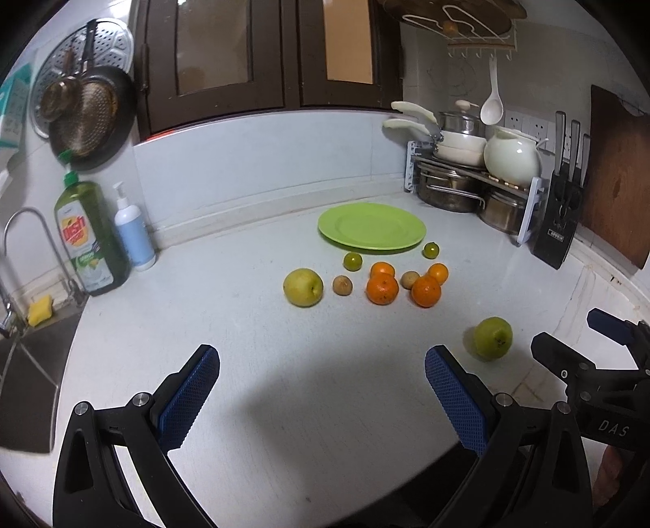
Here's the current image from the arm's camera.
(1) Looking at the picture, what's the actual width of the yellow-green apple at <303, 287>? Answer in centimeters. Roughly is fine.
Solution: Just about 5 centimeters.
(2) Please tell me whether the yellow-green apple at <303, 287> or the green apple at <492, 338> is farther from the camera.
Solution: the yellow-green apple
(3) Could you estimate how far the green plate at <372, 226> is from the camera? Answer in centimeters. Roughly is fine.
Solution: It's 52 centimeters away.
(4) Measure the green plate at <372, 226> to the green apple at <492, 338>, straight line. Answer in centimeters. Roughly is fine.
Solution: Roughly 36 centimeters in a straight line.
